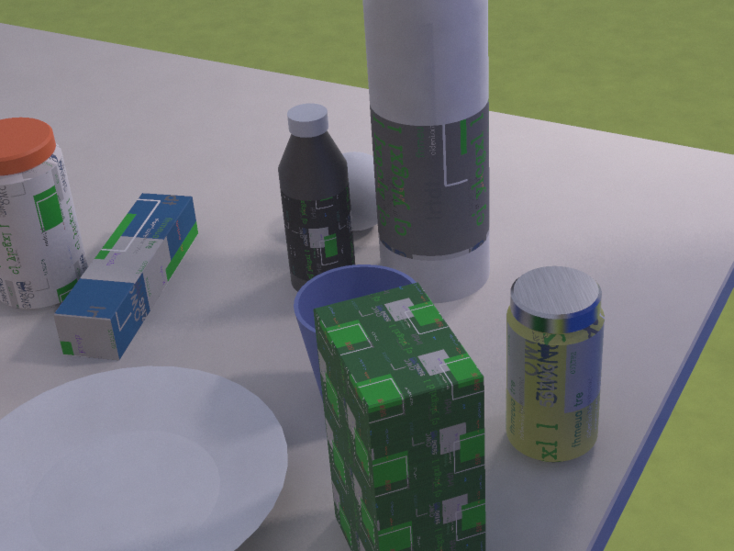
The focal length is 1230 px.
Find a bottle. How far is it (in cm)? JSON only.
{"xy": [315, 197], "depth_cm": 92.6}
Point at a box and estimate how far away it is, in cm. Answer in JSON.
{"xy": [127, 277], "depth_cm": 94.8}
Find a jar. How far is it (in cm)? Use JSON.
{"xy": [554, 363], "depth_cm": 75.3}
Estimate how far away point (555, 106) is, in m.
3.112
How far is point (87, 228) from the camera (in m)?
1.088
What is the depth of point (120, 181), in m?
1.154
